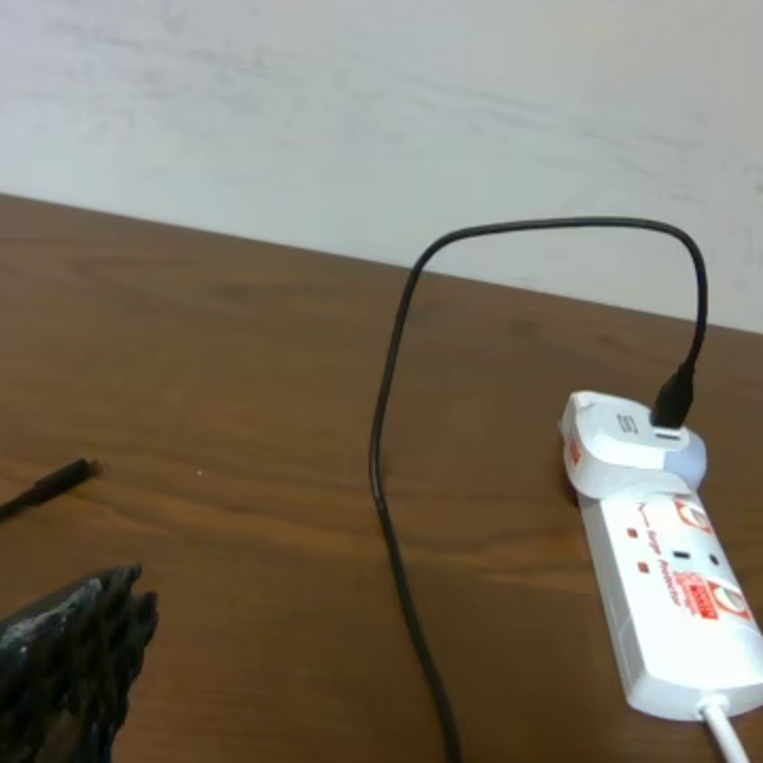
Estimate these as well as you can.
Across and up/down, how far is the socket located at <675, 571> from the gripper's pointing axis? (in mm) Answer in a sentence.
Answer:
Aligning the claw with the socket located at <675, 571> in gripper coordinates takes 96 millimeters to the right and 144 millimeters down.
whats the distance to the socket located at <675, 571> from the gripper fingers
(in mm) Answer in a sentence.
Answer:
Measured from the fingertips, the socket located at <675, 571> is 253 millimeters away.
